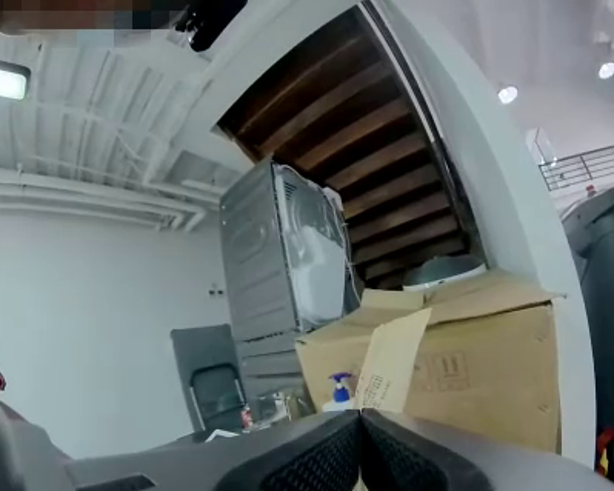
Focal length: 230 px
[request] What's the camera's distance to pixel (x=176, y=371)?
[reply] 194.3 cm
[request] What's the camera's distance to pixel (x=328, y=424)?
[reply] 8.1 cm
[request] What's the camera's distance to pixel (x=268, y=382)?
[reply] 95.3 cm
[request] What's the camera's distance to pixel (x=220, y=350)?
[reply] 217.5 cm
